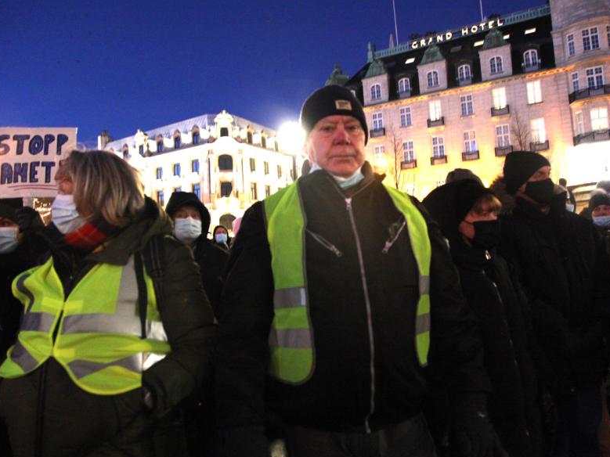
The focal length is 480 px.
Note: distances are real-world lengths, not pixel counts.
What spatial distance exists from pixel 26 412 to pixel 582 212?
690cm

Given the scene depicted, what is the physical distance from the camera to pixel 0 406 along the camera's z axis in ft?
7.13

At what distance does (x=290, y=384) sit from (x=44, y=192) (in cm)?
556

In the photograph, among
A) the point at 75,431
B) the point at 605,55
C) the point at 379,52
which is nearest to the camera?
the point at 75,431

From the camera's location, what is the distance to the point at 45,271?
241 centimetres

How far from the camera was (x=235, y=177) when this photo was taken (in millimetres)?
54690

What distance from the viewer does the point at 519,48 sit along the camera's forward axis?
42.2 m

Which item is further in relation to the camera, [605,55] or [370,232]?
[605,55]

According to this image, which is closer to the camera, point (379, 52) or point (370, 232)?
point (370, 232)

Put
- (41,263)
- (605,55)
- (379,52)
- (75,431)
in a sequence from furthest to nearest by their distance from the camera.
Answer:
(379,52), (605,55), (41,263), (75,431)

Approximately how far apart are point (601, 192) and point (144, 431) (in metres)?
6.22

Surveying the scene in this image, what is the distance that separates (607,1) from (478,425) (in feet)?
151

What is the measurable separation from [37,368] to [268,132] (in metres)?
63.2

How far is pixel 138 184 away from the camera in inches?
104

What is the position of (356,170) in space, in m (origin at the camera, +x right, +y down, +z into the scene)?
(0.27, -0.30, 2.47)

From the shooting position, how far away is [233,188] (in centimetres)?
5424

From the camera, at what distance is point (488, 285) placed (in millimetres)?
3127

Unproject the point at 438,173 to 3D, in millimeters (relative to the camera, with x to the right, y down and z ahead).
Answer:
(11999, -4958, 43208)

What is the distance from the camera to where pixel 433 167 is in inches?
1710

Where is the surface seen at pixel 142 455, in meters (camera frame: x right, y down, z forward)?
(-0.79, 1.11, 2.28)

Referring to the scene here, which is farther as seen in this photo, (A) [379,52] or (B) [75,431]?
(A) [379,52]

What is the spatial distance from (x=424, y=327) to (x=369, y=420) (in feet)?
1.69

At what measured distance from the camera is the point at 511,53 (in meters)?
42.7
